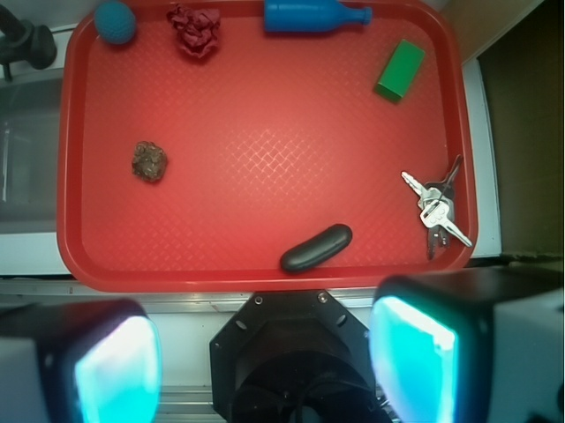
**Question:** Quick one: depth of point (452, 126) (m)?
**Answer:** Roughly 0.30m

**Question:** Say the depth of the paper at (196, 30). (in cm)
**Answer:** Roughly 29cm

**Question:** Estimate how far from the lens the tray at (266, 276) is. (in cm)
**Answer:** Roughly 28cm

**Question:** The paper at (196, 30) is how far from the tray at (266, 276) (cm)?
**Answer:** Roughly 26cm

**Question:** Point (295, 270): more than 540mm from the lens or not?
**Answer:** No

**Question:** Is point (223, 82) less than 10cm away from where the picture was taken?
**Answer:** No

